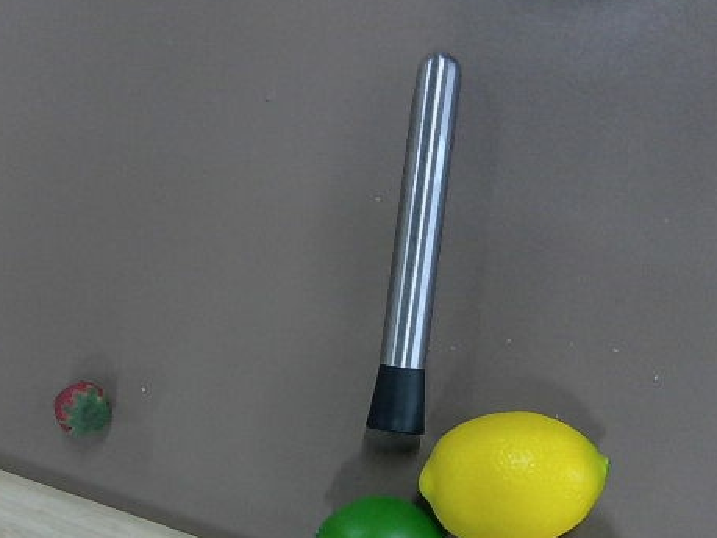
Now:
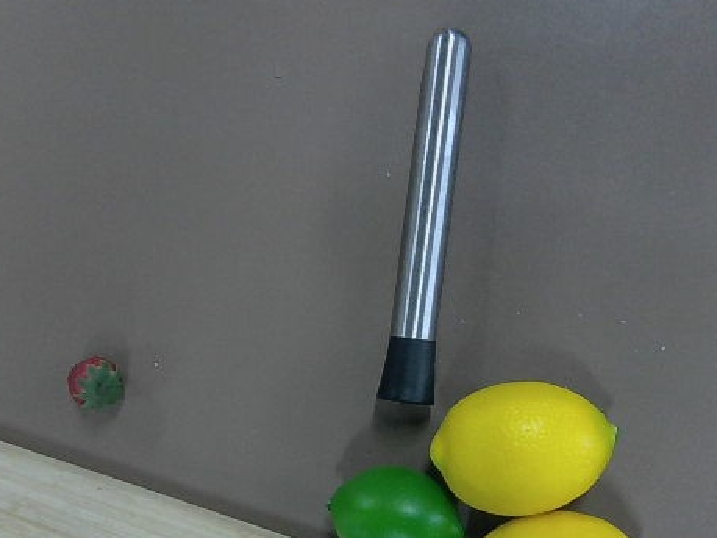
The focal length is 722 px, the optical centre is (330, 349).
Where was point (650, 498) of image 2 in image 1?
[642, 529]
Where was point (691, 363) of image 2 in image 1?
[683, 393]
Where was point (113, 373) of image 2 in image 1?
[100, 398]
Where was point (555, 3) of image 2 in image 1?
[546, 27]
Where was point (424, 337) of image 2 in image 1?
[413, 365]
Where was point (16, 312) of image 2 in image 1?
[3, 335]
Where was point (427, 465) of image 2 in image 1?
[416, 496]
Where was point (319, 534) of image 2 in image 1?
out of view
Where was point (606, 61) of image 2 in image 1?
[598, 86]
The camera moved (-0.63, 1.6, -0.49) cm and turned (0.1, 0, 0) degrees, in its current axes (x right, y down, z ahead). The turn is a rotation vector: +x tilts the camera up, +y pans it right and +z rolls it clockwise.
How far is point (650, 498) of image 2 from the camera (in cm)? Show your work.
Same point in image 1: (642, 529)
Lens distortion: small
Without the rotation = (642, 529) rotated by (-0.1, 0, 0) degrees = (642, 530)
Disparity in y = 530 − 498 = 32 px
Pixels from centre = 530 − 349 = 181 px
Depth = (focal length × move down − pixels from centre × move ahead) / disparity = (722 × 1.6 − 181 × (-0.49)) / 32 = (1155.2 − (-88.69)) / 32 = 1243.89 / 32 = 38.9 cm
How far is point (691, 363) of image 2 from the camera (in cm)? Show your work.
Same point in image 1: (683, 393)
Lens distortion: small
Without the rotation = (683, 393) rotated by (-0.1, 0, 0) degrees = (683, 394)
Disparity in y = 394 − 363 = 31 px
Pixels from centre = 394 − 349 = 45 px
Depth = (focal length × move down − pixels from centre × move ahead) / disparity = (722 × 1.6 − 45 × (-0.49)) / 31 = (1155.2 − (-22.05)) / 31 = 1177.25 / 31 = 38.0 cm
